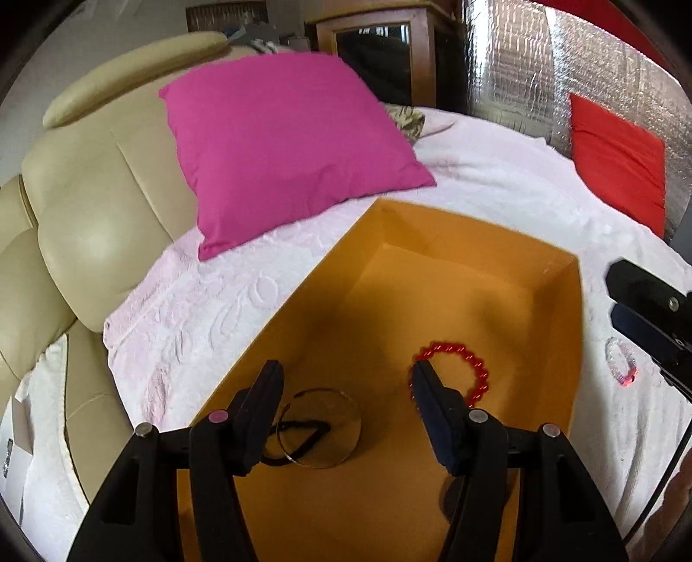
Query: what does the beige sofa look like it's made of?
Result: leather or something like it
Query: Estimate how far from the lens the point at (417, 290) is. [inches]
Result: Approx. 9.4in.
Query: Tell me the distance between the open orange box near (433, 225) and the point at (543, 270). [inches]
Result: Approx. 4.5in.
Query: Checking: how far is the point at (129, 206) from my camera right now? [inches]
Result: Approx. 11.7in.
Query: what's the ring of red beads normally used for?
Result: it's normally worn around the wrist as jewellery.
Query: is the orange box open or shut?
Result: it's open at the top.
